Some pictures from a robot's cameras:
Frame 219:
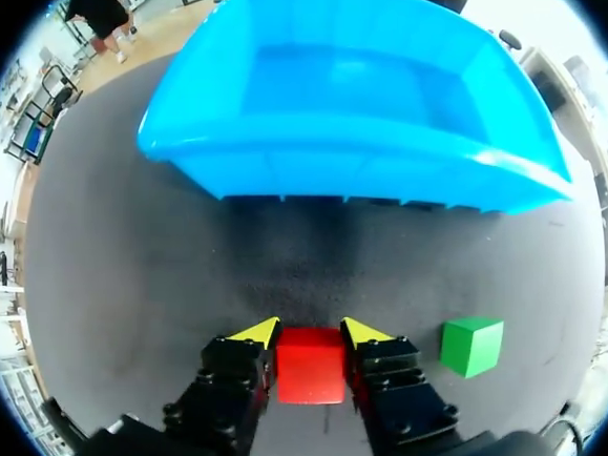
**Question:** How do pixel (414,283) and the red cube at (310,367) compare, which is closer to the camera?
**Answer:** red cube at (310,367)

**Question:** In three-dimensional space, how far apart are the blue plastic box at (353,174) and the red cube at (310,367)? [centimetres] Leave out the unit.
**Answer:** 8.2

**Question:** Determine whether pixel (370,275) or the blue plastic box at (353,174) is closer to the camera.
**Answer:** blue plastic box at (353,174)

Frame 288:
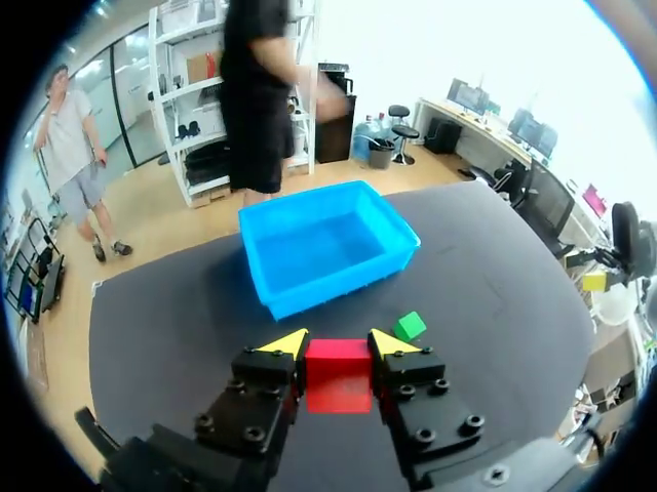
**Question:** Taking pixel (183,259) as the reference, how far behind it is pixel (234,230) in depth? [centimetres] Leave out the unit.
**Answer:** 99.9

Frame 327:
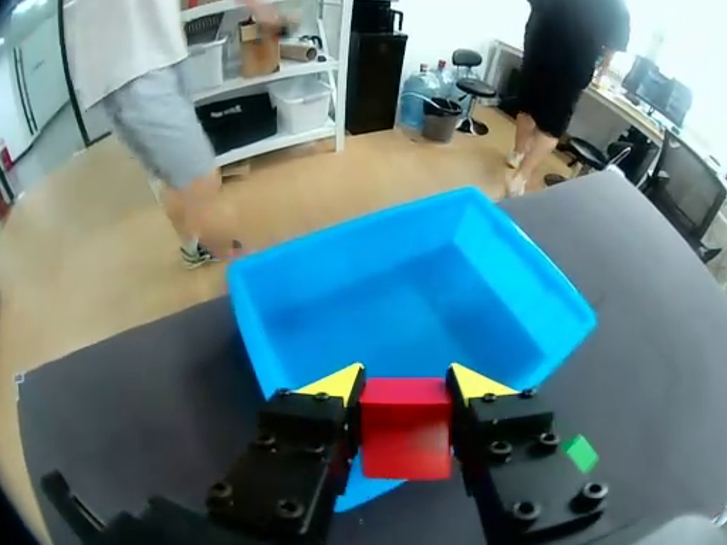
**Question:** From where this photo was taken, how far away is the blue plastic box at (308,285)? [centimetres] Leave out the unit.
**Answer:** 24.1

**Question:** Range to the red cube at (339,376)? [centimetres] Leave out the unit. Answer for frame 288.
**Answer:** 9.0

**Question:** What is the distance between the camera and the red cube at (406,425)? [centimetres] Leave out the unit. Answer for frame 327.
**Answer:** 8.9

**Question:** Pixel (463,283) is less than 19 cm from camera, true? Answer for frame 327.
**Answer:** Nope.

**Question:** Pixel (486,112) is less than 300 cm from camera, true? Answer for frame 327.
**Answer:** Yep.

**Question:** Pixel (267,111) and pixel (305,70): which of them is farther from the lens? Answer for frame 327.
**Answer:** pixel (267,111)

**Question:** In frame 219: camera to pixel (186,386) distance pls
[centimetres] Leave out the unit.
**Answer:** 10.1

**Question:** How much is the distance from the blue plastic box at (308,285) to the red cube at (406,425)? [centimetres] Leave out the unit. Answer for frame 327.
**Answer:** 16.7

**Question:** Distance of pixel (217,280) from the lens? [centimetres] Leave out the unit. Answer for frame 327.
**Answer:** 112.2

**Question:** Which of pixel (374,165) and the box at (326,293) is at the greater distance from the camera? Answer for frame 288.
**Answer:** pixel (374,165)

